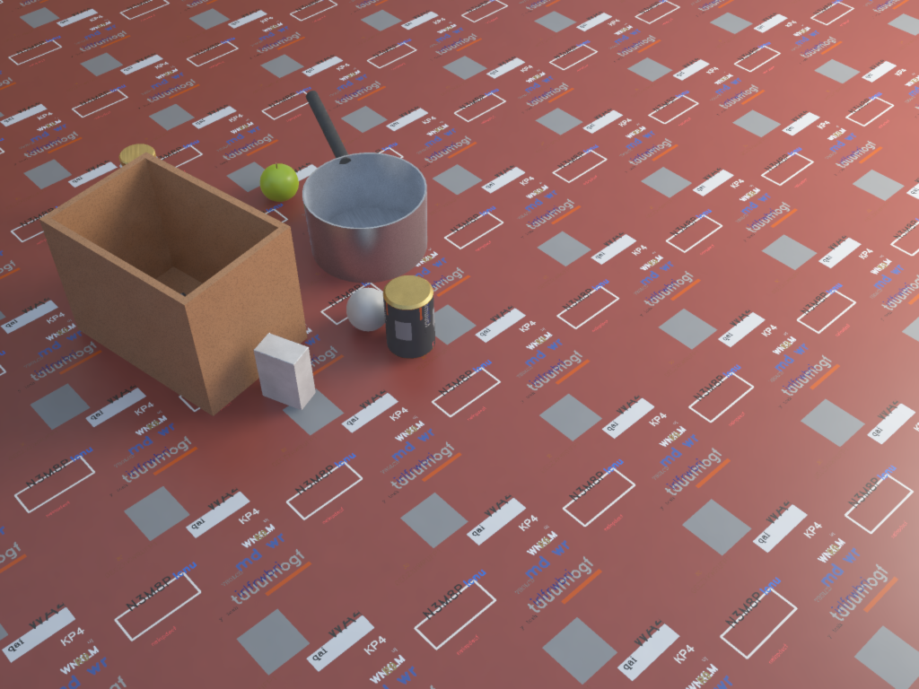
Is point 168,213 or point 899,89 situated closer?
point 168,213

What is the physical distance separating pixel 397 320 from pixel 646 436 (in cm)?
39.5

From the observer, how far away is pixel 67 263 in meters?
1.631

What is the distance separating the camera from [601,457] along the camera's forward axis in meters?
1.565

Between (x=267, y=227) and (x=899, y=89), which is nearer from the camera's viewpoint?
(x=267, y=227)

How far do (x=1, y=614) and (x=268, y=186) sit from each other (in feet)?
2.769

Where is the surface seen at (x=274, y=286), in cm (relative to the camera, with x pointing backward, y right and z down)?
(-161.2, -26.5, -8.3)

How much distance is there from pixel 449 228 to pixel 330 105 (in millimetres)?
443

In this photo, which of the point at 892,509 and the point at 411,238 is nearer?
the point at 892,509

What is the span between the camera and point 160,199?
174.9cm

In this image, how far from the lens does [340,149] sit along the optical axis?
188.5cm

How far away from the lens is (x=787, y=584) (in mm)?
1417

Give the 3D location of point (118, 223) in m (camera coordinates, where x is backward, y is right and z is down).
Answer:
(-1.715, -0.518, -0.183)

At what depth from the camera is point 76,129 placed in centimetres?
214.2

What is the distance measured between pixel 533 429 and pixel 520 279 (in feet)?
1.043

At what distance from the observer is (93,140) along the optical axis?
211.6 cm

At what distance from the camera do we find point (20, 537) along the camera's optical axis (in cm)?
148.3
